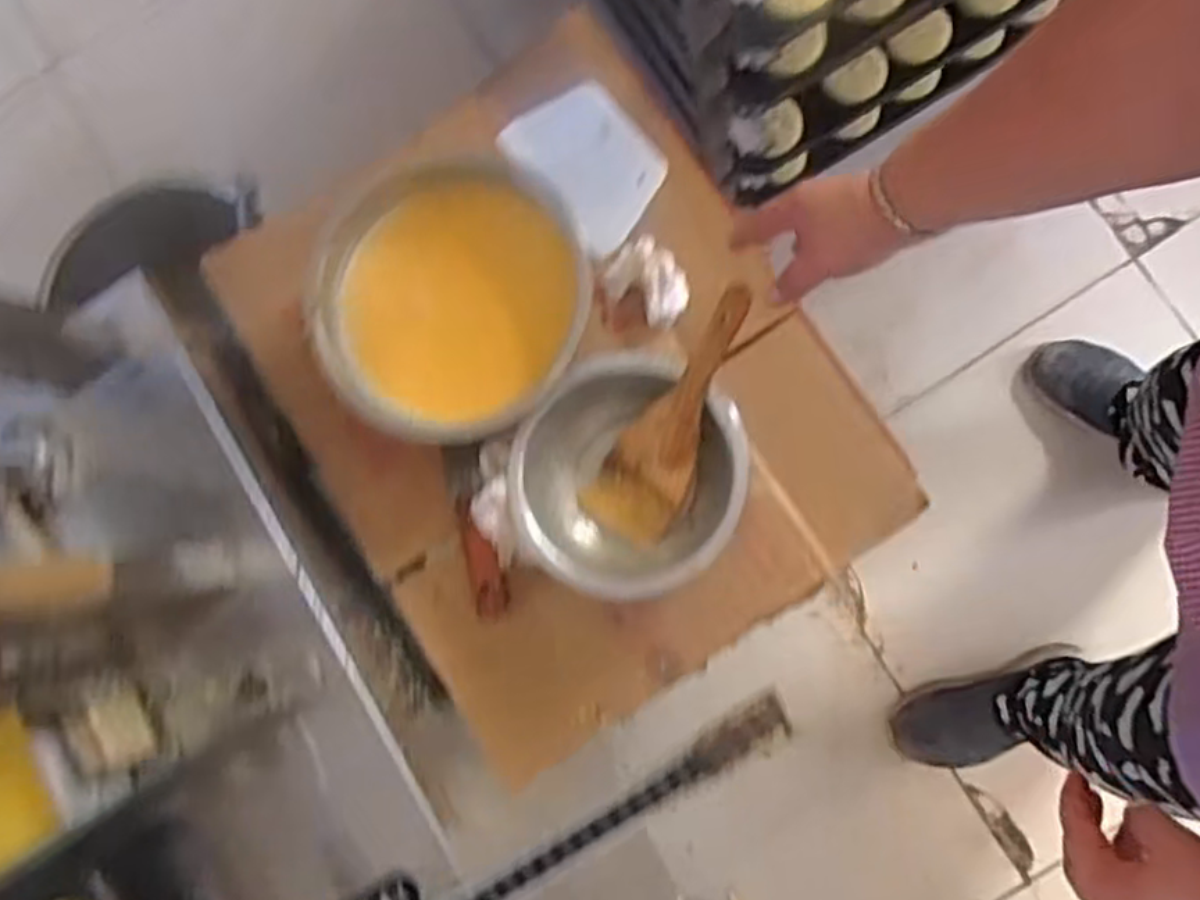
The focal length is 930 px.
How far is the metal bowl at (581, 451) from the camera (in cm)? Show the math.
Edge pixels: (627, 352), (627, 603)
Real size across the view ≈ 20.1 cm
Size in the image = 603 - 352 = 251 px
Distance from the camera = focal length * real size / size in the image = 930 * 20.1 / 251 = 74.5 cm
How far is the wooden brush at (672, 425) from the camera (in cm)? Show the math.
Edge pixels: (752, 293), (593, 523)
Real size across the view ≈ 22.2 cm
Size in the image = sqrt((752 - 593)^2 + (523 - 293)^2) = 280 px
Distance from the camera = focal length * real size / size in the image = 930 * 22.2 / 280 = 73.7 cm
